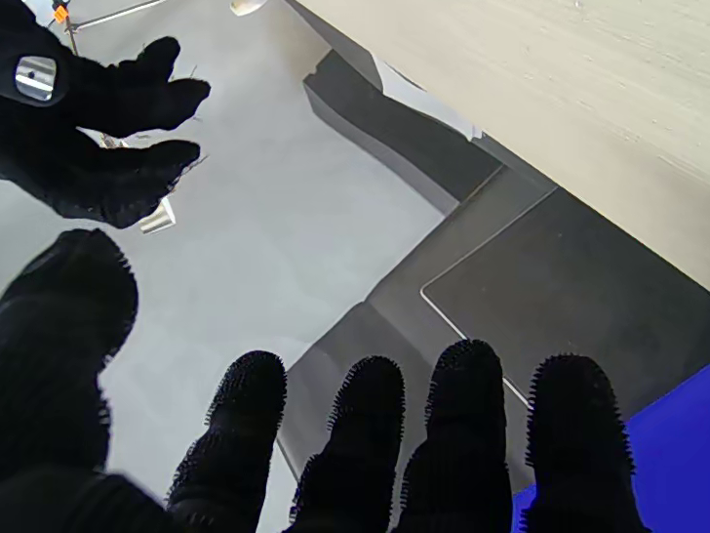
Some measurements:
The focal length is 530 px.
(1) Estimate the extra distance from the camera to the point at x=275, y=106 compared with the point at x=162, y=342. Use centimeters. A rough figure will do. Leave out the unit.
Solution: 15
(2) Which would the camera see as farther away: the point at x=370, y=33 or the point at x=80, y=170?
Solution: point at x=370, y=33
(3) How far into the scene is the point at x=494, y=146, counting from the camera, in centimeters? A rough figure will do. Leave out the unit.
Solution: 63
(4) Estimate how far the point at x=403, y=281 lies from the point at x=494, y=146 in the physical scene. Use centimeters. A rough figure will do. Leave out the unit.
Solution: 19
(5) For this image, determine the depth of the point at x=265, y=297. Use centimeters. A rough figure will do. Leave out the unit.
Solution: 64
(6) Looking at this photo, what's the depth of the point at x=403, y=281, in centimeters? A rough figure will do. Leave out the unit.
Solution: 59
